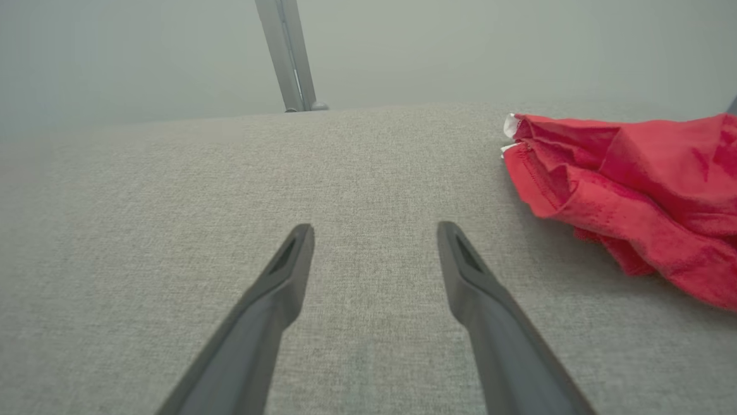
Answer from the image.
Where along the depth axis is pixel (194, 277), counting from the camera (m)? 0.184 m
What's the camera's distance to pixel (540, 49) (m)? 0.601 m
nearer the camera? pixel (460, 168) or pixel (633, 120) pixel (460, 168)
